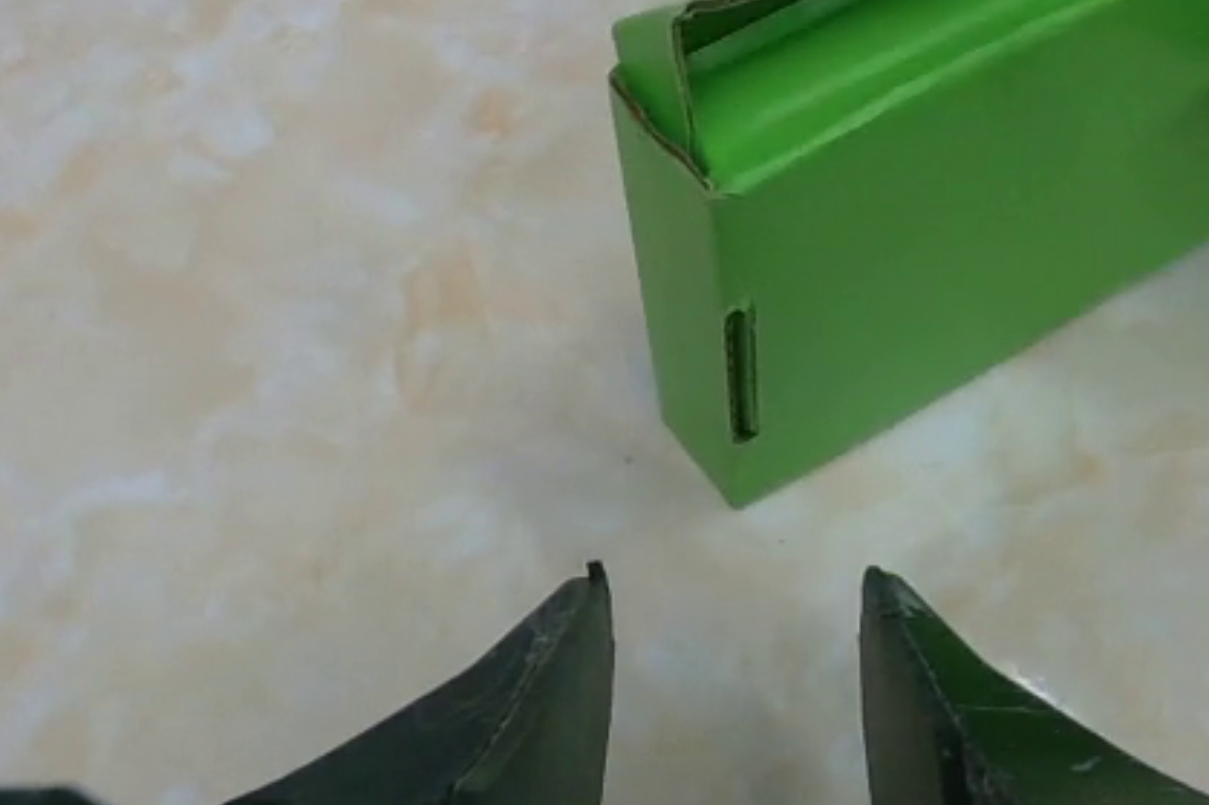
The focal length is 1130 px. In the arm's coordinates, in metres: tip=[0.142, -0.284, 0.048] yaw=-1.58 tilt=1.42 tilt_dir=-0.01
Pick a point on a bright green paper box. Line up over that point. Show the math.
Bright green paper box: pixel (944, 125)
Spot straight below the gripper: (734, 697)
Error right in the picture ≈ 0.028 m
Error up in the picture ≈ 0.051 m
Picture right, in the arm's axes = (cos(yaw), sin(yaw)) = (cos(-1.58), sin(-1.58)) = (-0.009, -1.000)
Picture up, in the arm's axes = (-sin(yaw), cos(yaw)) = (1.000, -0.009)
Move = error right × picture right + error up × picture up = 0.028 × (-0.009, -1.000) + 0.051 × (1.000, -0.009) = (0.051, -0.028) m
Target = tip + move = (0.142, -0.284) + (0.051, -0.028) = (0.193, -0.312) m
Length of the move = √(0.051² + (-0.028)²) = 0.058 m
Lined up before moving (within 0.02 m)? 0.058 ≥ 0.02, so no
